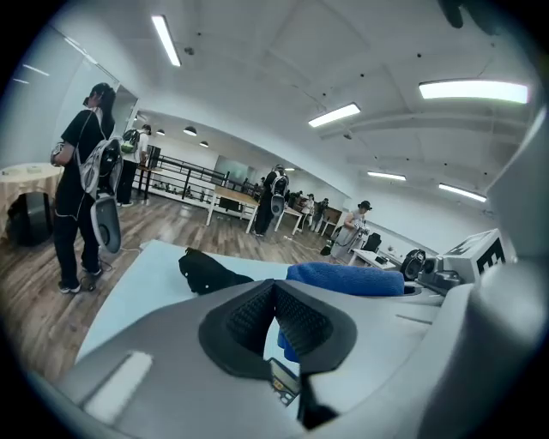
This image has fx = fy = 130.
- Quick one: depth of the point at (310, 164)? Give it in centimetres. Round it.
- 404cm
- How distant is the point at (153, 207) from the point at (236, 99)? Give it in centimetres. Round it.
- 330cm
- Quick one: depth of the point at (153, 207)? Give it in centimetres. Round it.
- 209cm
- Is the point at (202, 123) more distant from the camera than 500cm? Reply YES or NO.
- NO
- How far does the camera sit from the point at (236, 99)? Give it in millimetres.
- 2622mm
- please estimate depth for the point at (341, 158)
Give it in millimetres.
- 4302mm
